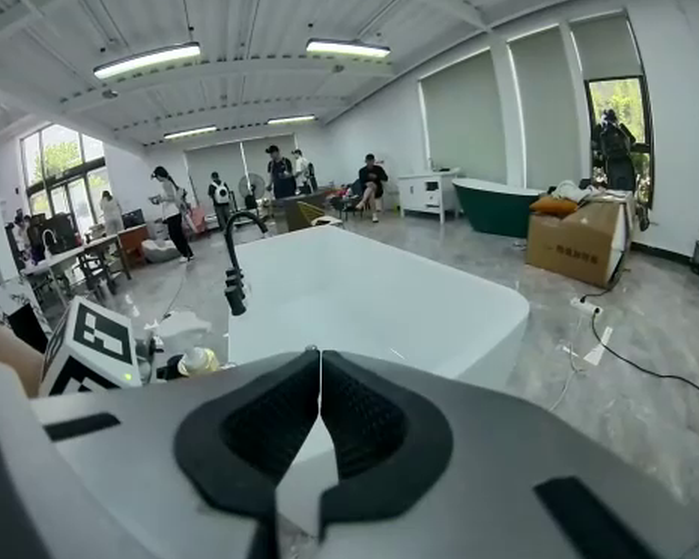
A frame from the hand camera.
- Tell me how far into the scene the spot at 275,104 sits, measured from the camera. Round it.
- 384 cm
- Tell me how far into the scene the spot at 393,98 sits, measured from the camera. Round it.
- 361 cm
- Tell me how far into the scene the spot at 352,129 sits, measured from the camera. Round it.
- 491 cm
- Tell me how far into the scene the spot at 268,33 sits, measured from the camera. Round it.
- 164 cm
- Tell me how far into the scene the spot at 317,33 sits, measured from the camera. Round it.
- 185 cm
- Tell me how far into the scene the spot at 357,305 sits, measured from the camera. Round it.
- 133 cm
